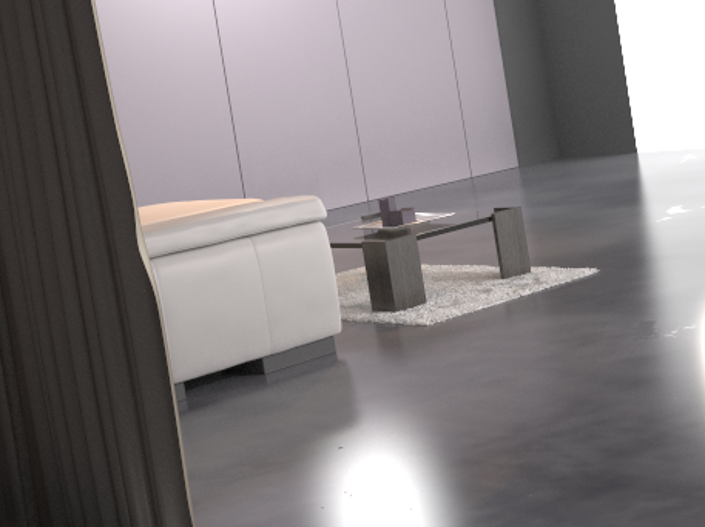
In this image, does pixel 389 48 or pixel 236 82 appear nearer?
pixel 236 82

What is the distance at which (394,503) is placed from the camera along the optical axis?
2962mm

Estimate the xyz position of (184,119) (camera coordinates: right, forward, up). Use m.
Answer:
(-1.10, 9.04, 0.95)

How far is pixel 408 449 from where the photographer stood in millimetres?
3349

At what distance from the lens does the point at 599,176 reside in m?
9.00

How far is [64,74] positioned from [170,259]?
85.7 inches

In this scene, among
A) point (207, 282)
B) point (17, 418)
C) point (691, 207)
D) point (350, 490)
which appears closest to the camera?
point (17, 418)

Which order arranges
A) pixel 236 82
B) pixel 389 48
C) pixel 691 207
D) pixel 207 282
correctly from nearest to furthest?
pixel 207 282
pixel 691 207
pixel 236 82
pixel 389 48

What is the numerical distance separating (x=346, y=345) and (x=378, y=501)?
5.79 ft

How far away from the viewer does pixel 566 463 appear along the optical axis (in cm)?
301

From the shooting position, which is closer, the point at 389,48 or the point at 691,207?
the point at 691,207

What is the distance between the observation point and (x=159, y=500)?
212cm

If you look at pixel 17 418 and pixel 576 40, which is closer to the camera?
pixel 17 418

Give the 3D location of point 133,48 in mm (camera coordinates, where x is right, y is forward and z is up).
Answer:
(-1399, 8815, 1378)

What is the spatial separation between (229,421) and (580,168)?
6234 mm

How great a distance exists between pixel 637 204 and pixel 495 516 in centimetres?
470

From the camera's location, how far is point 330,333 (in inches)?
182

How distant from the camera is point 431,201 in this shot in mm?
9202

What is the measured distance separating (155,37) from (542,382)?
18.8ft

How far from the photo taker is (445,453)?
3252 millimetres

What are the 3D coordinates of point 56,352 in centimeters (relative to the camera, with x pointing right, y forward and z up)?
(-48, 234, -14)

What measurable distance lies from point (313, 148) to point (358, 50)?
0.82m

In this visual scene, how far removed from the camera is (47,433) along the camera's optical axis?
98.1 inches
